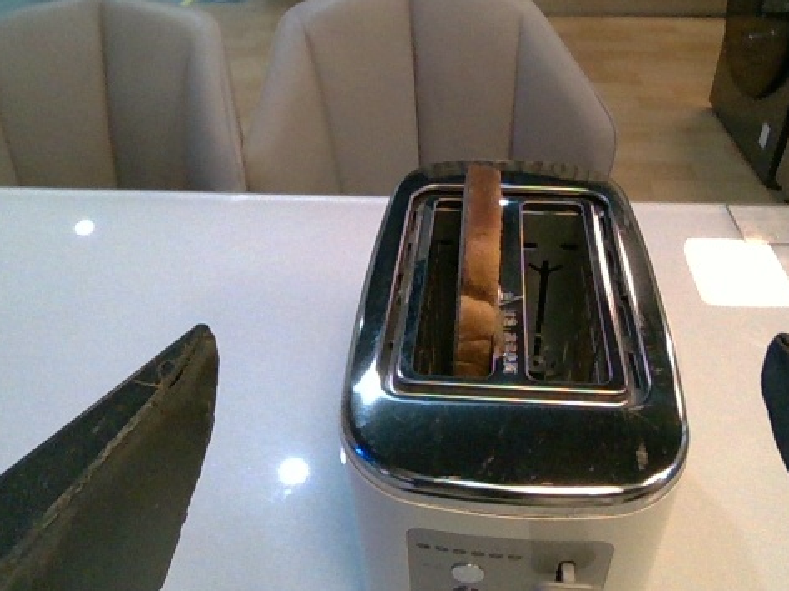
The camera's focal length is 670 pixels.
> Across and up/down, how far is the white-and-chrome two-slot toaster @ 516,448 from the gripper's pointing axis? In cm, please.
Right: 2.5 cm / down: 14.7 cm.
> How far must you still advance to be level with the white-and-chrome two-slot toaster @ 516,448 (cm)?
10.4 cm.
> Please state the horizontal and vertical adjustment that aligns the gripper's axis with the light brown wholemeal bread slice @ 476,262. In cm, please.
Right: 1.2 cm / down: 11.1 cm.
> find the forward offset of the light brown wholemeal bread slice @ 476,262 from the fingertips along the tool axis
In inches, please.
7.2 in.
